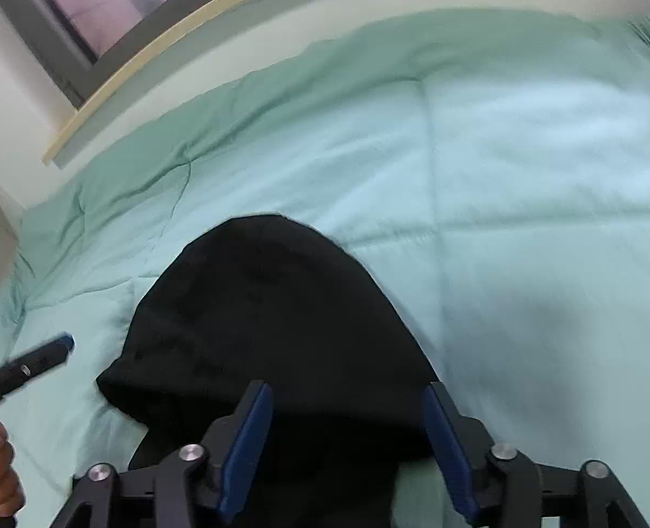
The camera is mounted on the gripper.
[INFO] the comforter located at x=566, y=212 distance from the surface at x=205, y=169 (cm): 41
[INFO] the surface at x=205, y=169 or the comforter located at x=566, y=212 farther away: surface at x=205, y=169
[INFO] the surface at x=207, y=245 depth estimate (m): 0.26
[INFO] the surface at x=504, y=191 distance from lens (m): 0.22
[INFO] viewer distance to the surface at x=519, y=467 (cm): 6
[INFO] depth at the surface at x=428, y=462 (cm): 15
